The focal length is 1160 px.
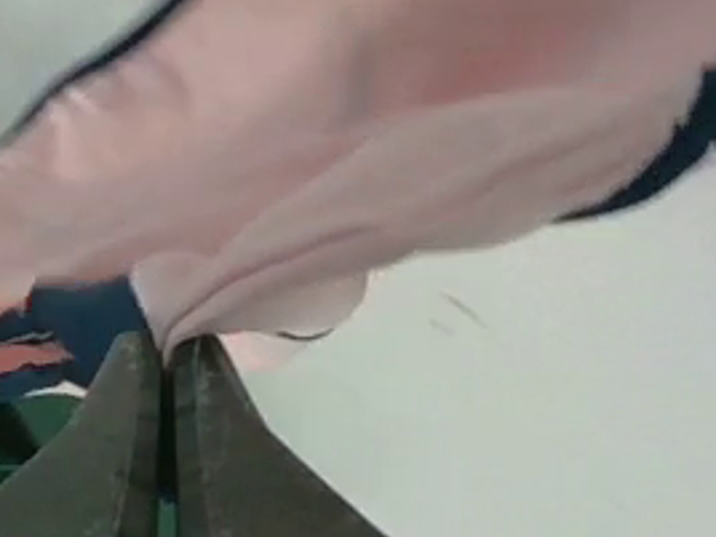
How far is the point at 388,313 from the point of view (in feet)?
1.479

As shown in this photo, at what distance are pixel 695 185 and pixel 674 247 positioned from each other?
0.023m

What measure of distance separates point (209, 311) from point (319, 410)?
38.4cm

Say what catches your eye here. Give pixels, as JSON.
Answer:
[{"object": "fabric", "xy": [388, 81]}]

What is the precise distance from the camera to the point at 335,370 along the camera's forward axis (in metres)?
0.494

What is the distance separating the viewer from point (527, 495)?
0.451 meters

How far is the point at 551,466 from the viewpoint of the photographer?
432 mm

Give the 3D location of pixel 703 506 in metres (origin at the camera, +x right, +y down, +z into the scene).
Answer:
(0.108, 0.075, 0.393)

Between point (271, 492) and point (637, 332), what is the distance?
0.969 ft

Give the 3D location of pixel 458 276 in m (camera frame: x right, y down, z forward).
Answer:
(0.033, 0.001, 0.414)

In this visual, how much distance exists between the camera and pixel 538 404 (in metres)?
0.421

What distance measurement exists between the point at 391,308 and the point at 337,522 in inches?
14.27

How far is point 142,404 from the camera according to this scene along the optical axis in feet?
0.363

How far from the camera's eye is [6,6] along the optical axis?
52.9cm

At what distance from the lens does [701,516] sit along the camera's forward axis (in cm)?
39.7
